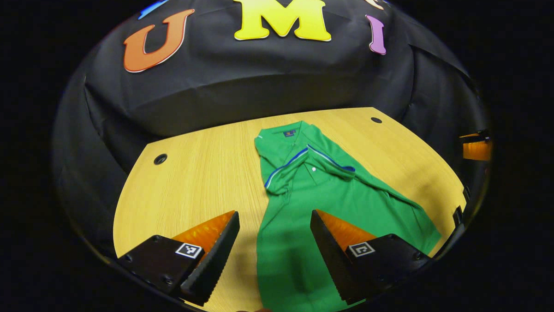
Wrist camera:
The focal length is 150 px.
**Question:** Depth of the spot at pixel 248,84 from the viewer, in cm? Just the number.
**Answer:** 42.5

**Question:** What's the z-distance of the spot at pixel 168,224 from the camera, in cm? Just the number.
**Answer:** 19.9

**Question:** Please tell me the depth of the spot at pixel 328,249 as seen from the camera. Report lengths in cm. Just the number.
**Answer:** 8.5

**Question:** How far are the spot at pixel 264,142 and the spot at pixel 153,126 from each other, in cm? Just the number.
**Answer:** 45.5

**Question:** Depth reading at the spot at pixel 231,120, in cm? Just the number.
**Answer:** 50.3

**Question:** depth from camera for the spot at pixel 153,126
Report lengths in cm. Just the number.
**Answer:** 41.2

**Question:** Quick check: how far is the spot at pixel 328,249 from the spot at pixel 248,84, in cm? Just the number.
**Answer:** 50.1

**Question:** In this image, which is closer: the spot at pixel 187,178 or the spot at pixel 264,142?
**Answer:** spot at pixel 187,178

